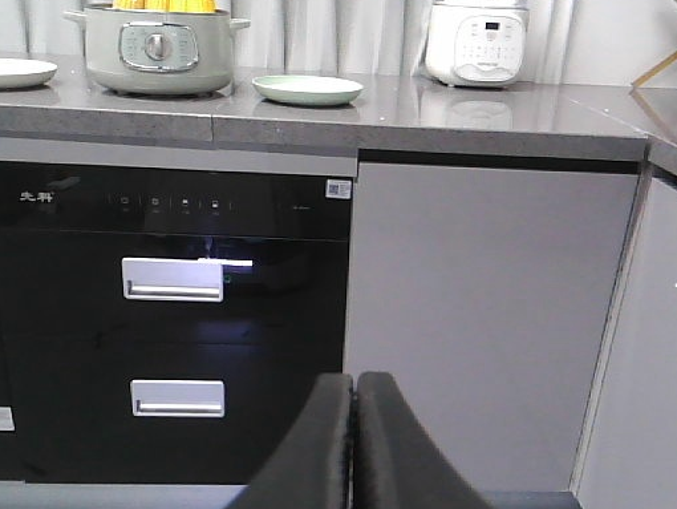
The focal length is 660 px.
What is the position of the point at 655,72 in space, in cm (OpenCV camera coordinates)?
(75.8, -43.6, 157.3)

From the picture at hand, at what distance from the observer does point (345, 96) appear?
44.30 inches

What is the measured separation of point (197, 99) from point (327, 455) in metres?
1.107

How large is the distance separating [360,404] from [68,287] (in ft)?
3.680

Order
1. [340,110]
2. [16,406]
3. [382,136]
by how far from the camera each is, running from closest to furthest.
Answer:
[382,136] < [340,110] < [16,406]

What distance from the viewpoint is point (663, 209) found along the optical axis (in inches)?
39.34

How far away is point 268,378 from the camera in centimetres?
120.7

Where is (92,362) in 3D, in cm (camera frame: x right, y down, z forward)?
(-43.5, 19.1, 118.4)

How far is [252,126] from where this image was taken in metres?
1.016

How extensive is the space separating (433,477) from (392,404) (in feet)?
0.069

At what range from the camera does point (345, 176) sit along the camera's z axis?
1.059 metres

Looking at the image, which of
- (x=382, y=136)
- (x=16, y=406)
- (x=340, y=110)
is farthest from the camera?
(x=16, y=406)

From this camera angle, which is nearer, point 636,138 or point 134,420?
point 636,138

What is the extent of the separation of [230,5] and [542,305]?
0.985 m

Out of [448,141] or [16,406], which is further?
[16,406]

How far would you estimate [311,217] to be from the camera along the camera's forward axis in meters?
1.087

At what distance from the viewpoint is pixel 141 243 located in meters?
1.098

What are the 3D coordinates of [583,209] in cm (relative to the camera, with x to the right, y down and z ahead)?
(40.4, -7.5, 108.1)

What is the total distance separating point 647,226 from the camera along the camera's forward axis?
105.0 centimetres

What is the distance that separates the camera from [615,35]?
62.62 inches

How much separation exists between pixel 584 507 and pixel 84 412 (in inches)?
37.67

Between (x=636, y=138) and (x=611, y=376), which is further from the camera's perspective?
(x=611, y=376)

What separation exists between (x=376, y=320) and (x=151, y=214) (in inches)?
16.47
